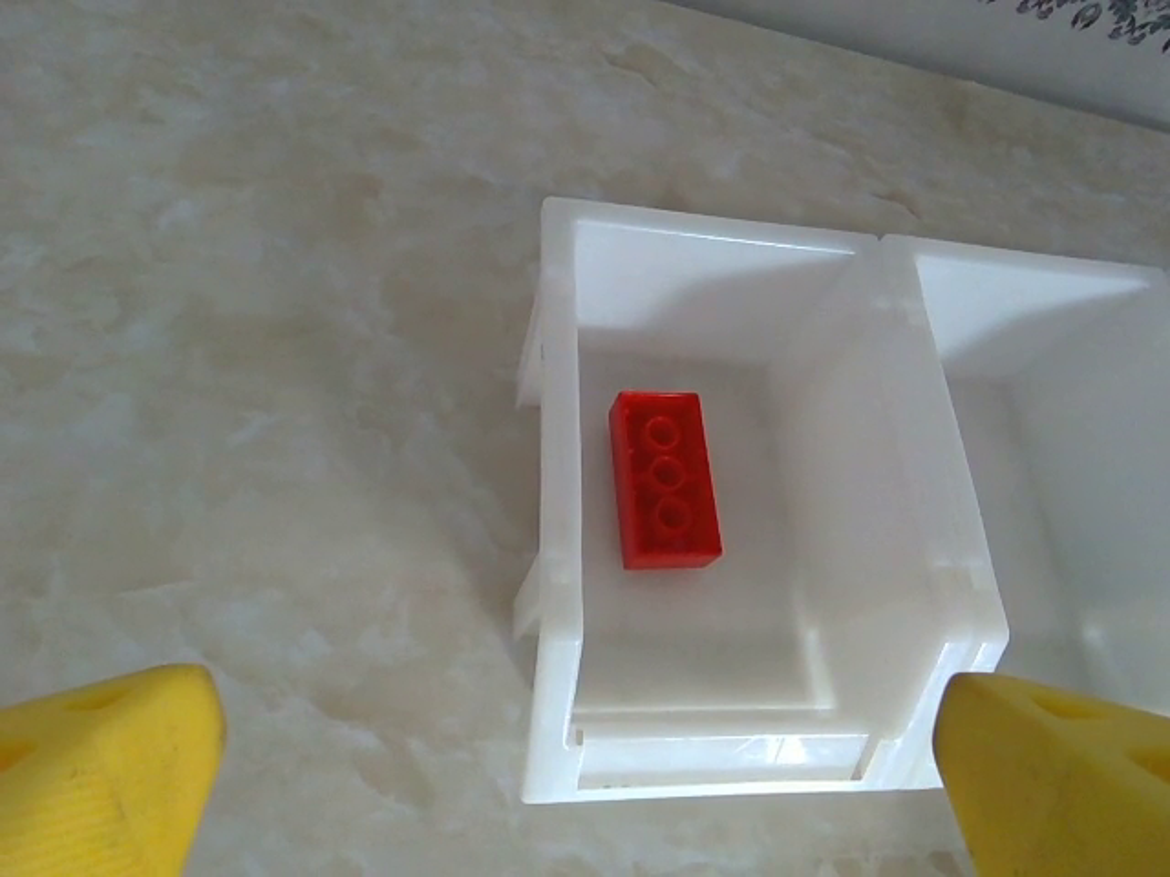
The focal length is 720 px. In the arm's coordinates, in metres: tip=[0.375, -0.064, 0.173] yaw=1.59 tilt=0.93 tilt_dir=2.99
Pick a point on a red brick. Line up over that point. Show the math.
Red brick: pixel (664, 479)
Going straight down, the gripper lands at: (470, 760)
Offset right in the picture ≈ 0.061 m
Offset up in the picture ≈ 0.095 m
Picture right, in the arm's axes = (cos(yaw), sin(yaw)) = (cos(1.59), sin(1.59)) = (-0.019, 1.000)
Picture up, in the arm's axes = (-sin(yaw), cos(yaw)) = (-1.000, -0.019)
Move = offset right * picture right + offset up * picture up = 0.061 * (-0.019, 1.000) + 0.095 * (-1.000, -0.019) = (-0.096, 0.059) m
New position = tip + move = (0.375, -0.064) + (-0.096, 0.059) = (0.279, -0.005) m
Distance to move = sqrt((-0.096)^2 + 0.059^2) = 0.113 m
Already lined up (within 0.02 m)? 0.113 >= 0.02, so no
